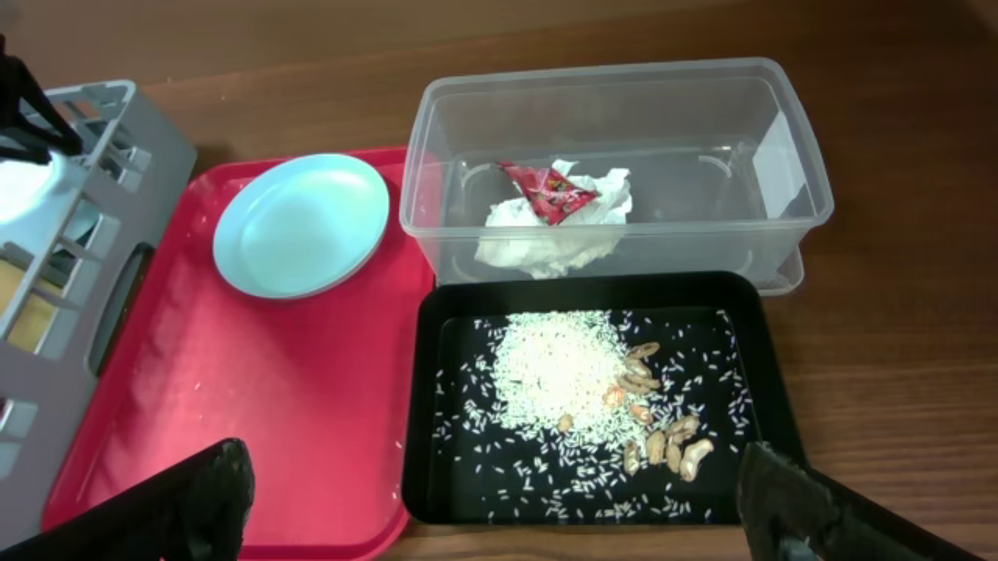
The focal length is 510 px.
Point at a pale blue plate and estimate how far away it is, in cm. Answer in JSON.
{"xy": [303, 223], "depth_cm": 53.0}
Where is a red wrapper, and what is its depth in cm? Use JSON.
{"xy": [555, 197], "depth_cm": 44.8}
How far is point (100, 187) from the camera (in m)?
0.474
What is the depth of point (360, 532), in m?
0.370
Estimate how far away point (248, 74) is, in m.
0.702
